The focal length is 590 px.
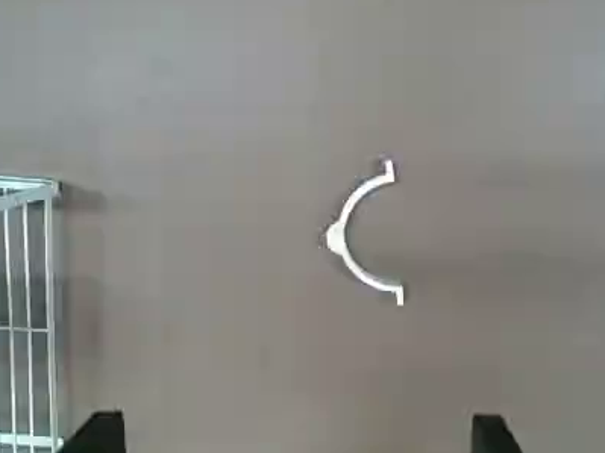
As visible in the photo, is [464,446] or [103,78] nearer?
[103,78]

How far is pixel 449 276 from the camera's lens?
2.015ft

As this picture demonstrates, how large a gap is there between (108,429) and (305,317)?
1.661 ft

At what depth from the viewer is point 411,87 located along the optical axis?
22.94 inches

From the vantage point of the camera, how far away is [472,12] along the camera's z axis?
56.6 cm

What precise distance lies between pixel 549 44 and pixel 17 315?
2.042 feet

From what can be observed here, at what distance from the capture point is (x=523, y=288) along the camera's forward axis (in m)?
0.611

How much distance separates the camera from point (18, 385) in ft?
2.180

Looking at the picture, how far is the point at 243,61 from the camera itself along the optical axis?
1.936 ft

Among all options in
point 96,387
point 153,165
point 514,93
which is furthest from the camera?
point 96,387

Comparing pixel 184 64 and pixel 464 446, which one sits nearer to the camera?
pixel 184 64

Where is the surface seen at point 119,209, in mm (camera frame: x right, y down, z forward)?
(-191, -17, 626)

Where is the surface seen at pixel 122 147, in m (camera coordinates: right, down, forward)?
(-0.184, -0.081, 0.614)

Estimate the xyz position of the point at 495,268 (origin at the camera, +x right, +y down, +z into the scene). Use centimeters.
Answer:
(20.3, 4.5, 60.9)

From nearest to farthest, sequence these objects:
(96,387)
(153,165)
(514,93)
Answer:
1. (514,93)
2. (153,165)
3. (96,387)

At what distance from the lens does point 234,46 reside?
588 mm

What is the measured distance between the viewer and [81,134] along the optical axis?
0.614 meters

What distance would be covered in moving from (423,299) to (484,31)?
0.279 meters

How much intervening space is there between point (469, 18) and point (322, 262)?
28.5 centimetres

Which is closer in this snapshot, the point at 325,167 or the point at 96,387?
the point at 325,167

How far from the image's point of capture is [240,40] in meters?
0.586

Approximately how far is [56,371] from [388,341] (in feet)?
1.208
